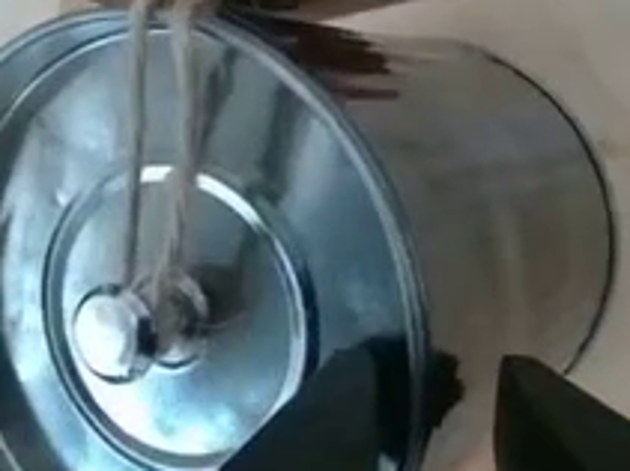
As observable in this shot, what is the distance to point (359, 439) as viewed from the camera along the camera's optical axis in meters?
0.084

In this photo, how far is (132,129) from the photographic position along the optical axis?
12.5 cm

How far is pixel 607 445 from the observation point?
0.080 m

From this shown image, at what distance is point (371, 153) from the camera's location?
0.114 metres

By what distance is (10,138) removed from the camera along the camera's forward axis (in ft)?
0.457

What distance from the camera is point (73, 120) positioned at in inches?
5.33

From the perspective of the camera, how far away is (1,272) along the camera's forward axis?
0.472 ft

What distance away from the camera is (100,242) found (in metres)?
0.133

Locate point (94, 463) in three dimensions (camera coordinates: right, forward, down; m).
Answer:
(-0.031, 0.139, 0.032)

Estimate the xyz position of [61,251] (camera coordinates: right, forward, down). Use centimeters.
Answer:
(-3.5, 13.8, 0.2)

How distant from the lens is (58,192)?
0.138 m

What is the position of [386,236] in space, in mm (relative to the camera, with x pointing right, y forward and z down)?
(8, 113, 0)
